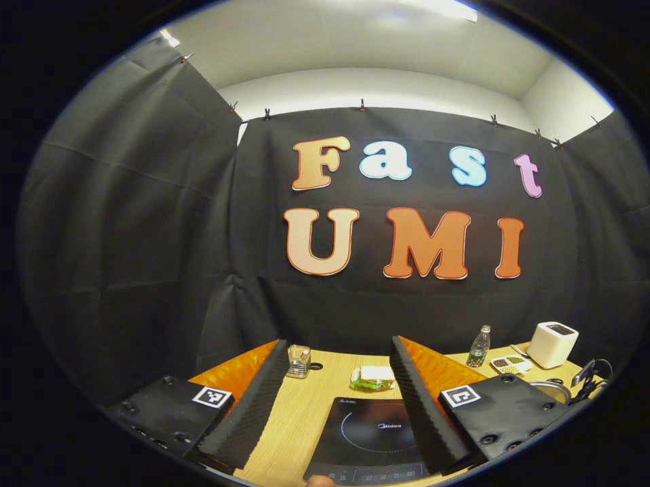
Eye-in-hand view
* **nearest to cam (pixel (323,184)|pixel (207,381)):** pixel (207,381)
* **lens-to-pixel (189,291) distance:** 25.8 in
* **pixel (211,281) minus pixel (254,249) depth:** -6.4 in
